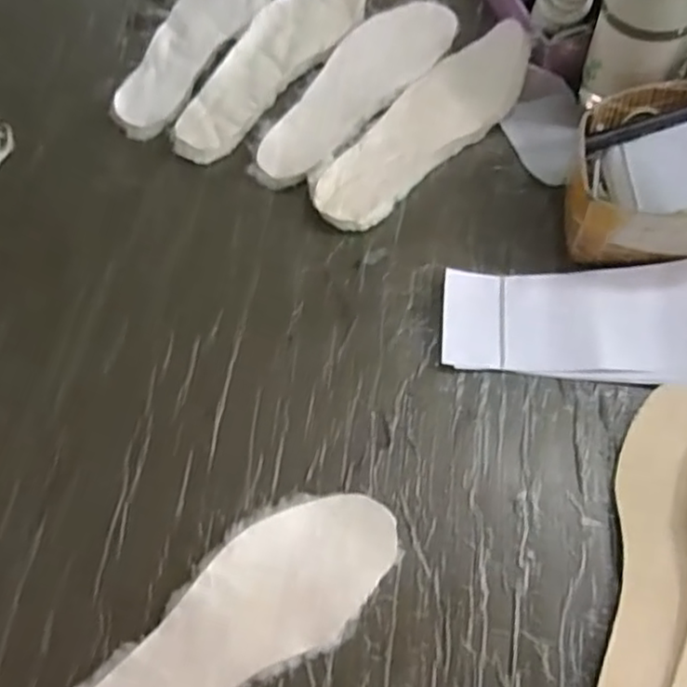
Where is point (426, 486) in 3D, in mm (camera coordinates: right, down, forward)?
(66, 113, 529)

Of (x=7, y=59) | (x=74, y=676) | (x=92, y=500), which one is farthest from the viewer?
(x=7, y=59)

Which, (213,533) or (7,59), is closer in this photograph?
(213,533)

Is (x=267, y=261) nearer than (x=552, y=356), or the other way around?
(x=552, y=356)

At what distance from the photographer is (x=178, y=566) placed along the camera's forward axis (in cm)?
51.6

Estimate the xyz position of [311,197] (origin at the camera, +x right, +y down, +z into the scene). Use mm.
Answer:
(-30, -137, 638)

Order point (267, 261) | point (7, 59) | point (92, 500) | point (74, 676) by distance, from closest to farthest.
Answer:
point (74, 676)
point (92, 500)
point (267, 261)
point (7, 59)

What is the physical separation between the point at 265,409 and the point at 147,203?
0.260 m

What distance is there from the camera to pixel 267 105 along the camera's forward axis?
2.306ft

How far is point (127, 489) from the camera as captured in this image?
0.549 meters

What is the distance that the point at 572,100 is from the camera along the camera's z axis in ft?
2.217

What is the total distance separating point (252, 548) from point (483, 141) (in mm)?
441

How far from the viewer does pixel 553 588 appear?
485 millimetres

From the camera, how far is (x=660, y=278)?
1.871 feet

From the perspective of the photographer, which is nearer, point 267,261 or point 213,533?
point 213,533

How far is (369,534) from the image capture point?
19.47 inches

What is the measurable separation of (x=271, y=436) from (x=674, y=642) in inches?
12.96

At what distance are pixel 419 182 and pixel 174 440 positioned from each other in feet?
1.083

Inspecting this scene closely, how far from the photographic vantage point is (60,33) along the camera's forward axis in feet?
2.570

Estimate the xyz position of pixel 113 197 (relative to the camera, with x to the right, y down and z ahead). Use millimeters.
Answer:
(-231, -147, 687)

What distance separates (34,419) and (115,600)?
17.8cm

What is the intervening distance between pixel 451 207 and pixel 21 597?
19.35 inches

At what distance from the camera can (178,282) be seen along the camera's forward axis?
0.639 meters
